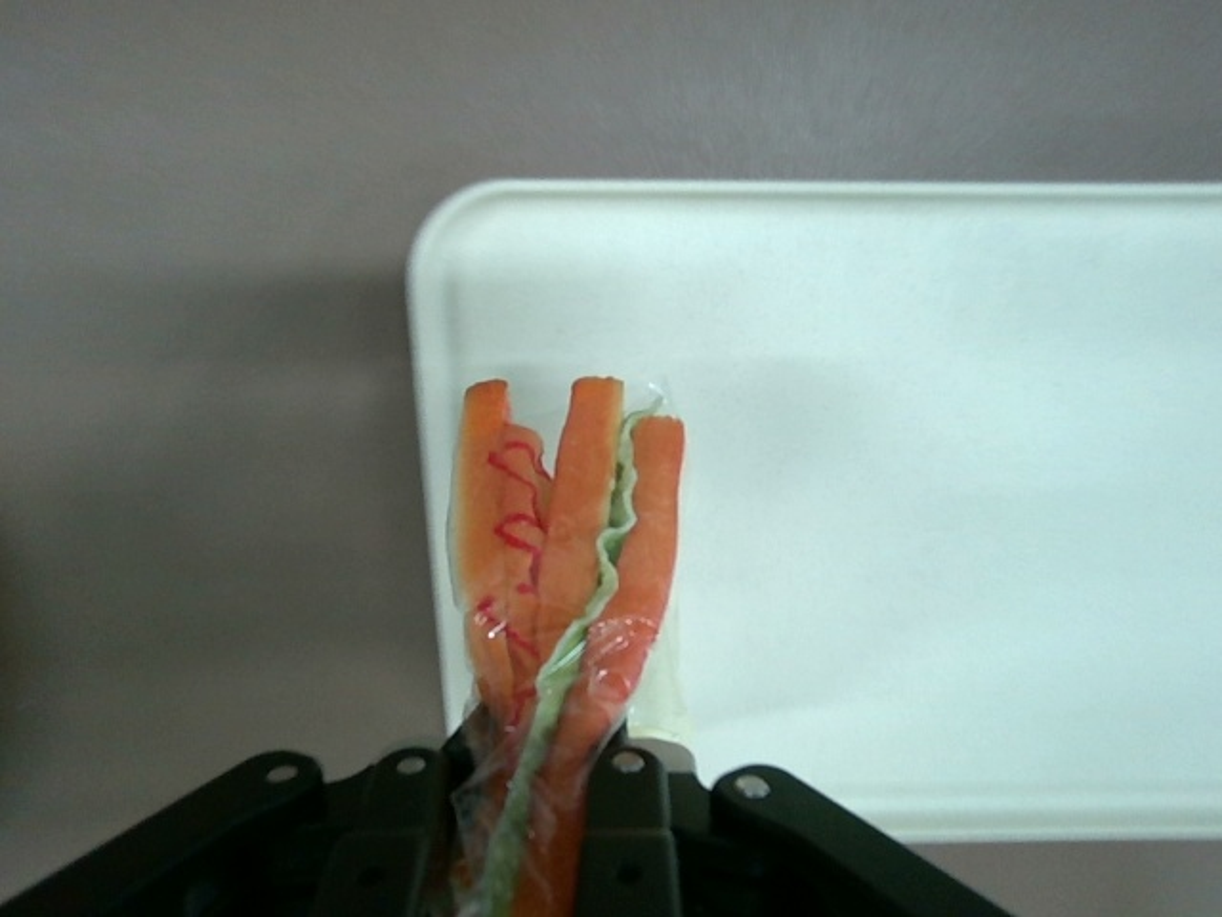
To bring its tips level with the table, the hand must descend 12.0 cm.
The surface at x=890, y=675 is 0.0 cm above the table.
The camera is 25.8 cm above the table.
